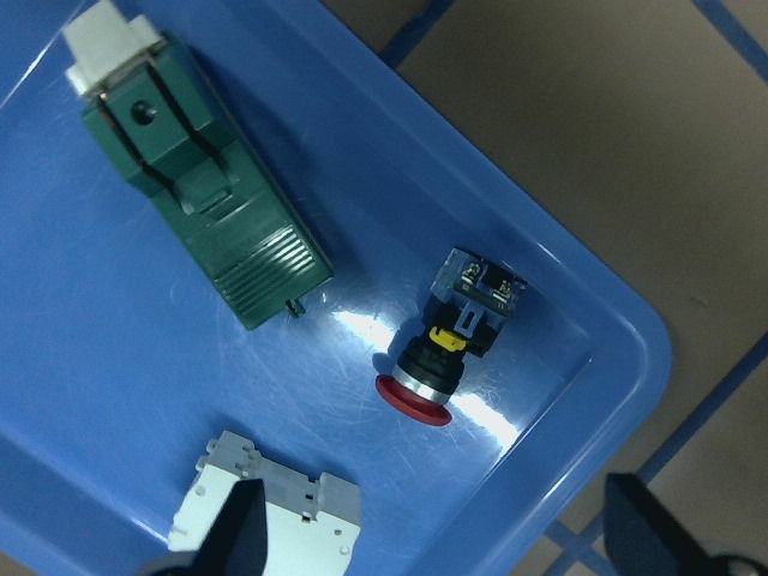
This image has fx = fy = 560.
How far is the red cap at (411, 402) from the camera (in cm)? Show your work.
Real size: about 3.8 cm
Opposite edges: (375, 382), (447, 423)
Apparent size = sqrt((447 - 375)^2 + (423 - 382)^2) = 83 px
Depth = focal length * real size / apparent size = 560 * 3.8 / 83 = 25.6 cm
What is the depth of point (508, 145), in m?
0.263
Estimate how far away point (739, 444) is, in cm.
30.0
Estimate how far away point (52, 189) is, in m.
0.251
